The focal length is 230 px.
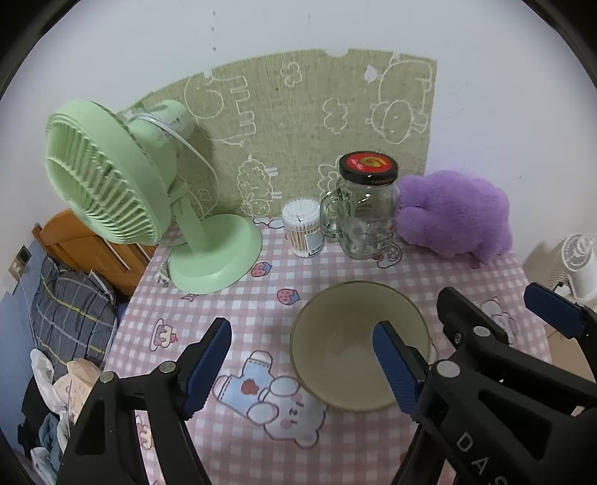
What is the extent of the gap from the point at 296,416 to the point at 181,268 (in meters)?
0.280

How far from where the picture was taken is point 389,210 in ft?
0.867

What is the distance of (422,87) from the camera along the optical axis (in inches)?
8.54

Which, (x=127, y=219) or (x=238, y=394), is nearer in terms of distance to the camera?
(x=127, y=219)

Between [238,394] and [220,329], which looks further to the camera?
[238,394]

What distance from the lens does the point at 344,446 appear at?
0.177m

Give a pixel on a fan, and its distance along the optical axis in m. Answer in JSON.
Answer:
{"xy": [149, 202], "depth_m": 0.164}

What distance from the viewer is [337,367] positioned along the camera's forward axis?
0.206 meters

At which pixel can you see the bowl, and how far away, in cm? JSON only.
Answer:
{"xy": [347, 347], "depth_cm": 22.3}

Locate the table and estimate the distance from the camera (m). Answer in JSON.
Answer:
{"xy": [239, 310], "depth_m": 0.301}

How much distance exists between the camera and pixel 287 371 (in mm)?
241

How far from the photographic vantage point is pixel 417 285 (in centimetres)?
29.1

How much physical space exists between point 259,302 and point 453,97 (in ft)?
1.362

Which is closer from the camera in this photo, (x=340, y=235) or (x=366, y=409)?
(x=366, y=409)

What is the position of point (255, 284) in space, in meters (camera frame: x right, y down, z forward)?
(-0.067, 0.035, 0.327)

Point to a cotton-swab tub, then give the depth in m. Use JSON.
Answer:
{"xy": [303, 228], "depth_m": 0.304}

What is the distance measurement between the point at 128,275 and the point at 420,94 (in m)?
0.923

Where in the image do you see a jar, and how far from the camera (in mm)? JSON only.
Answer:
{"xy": [368, 213], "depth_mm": 263}

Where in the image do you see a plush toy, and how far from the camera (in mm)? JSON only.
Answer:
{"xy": [453, 220], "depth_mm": 275}

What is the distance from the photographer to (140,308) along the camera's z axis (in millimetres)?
317

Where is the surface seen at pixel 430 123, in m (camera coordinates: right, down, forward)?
(0.193, -0.204, 0.256)

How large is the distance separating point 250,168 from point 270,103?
119 mm

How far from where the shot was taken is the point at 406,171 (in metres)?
0.325
